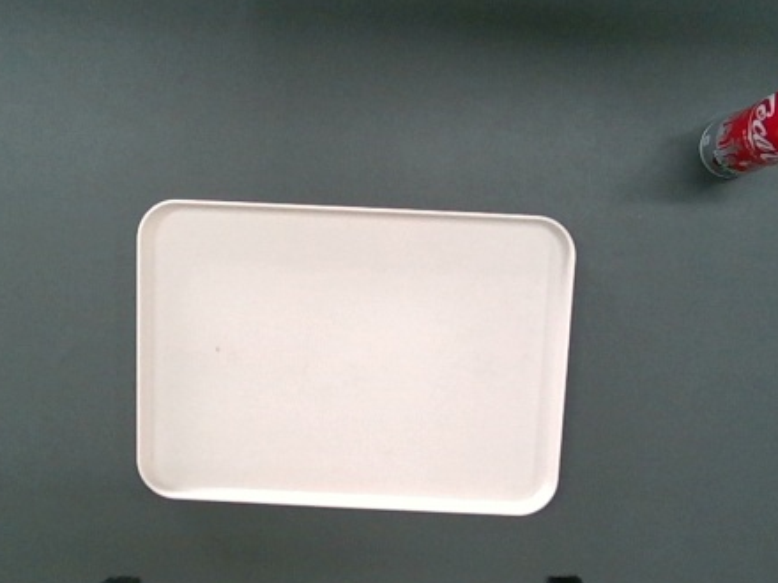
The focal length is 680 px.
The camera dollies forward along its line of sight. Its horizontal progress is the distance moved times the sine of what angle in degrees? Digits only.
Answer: 2
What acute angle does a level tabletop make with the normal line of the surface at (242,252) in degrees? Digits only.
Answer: 90
